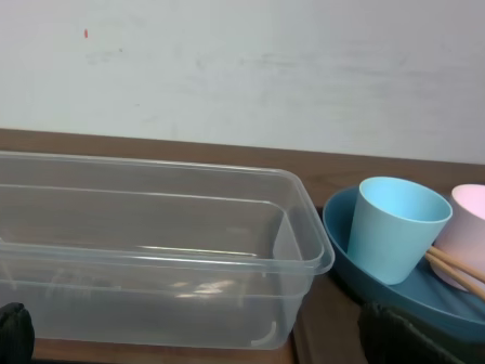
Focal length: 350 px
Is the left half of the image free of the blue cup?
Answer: yes
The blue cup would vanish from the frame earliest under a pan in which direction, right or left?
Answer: left
